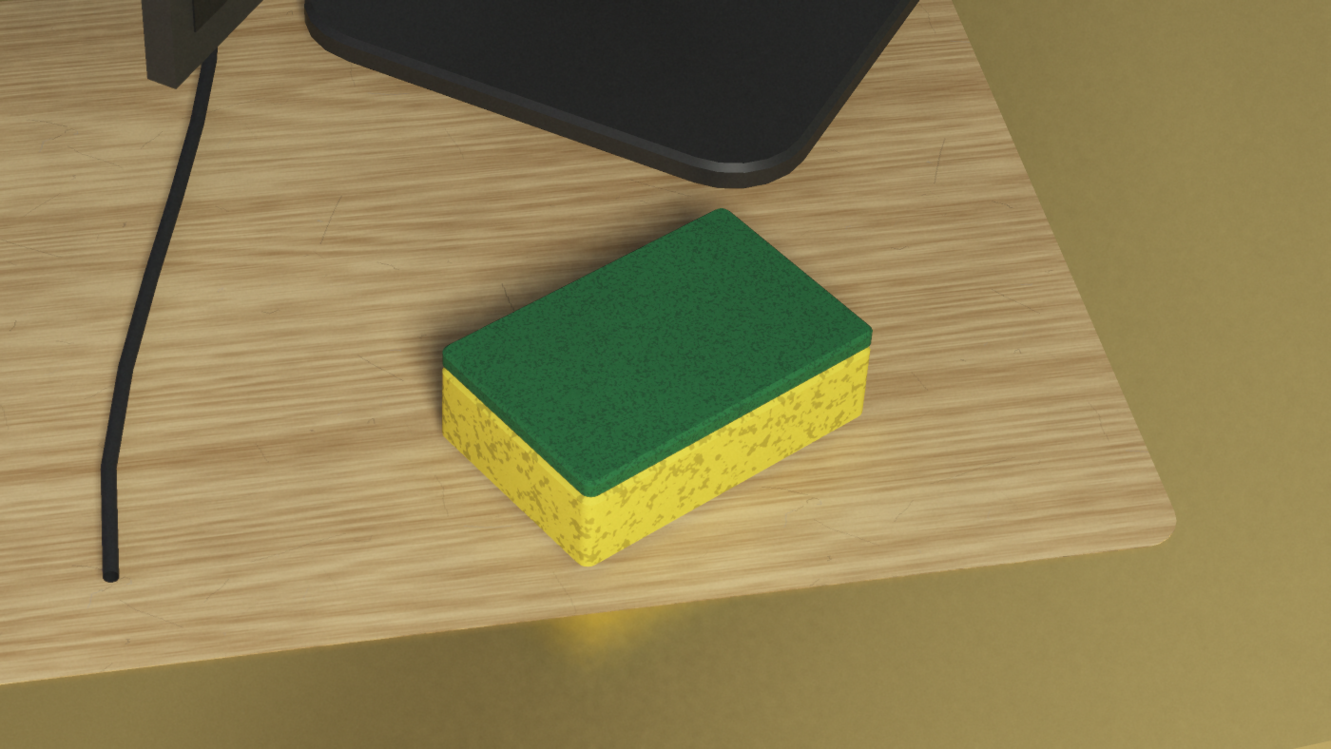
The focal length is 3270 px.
Operator: How much jaw opening does the sponge require?
Robot: ~7.2 cm
Operator: The sponge is how far from the camera?
Robot: ~86.8 cm
Operator: Determine the length of the sponge.
Robot: ~10.7 cm
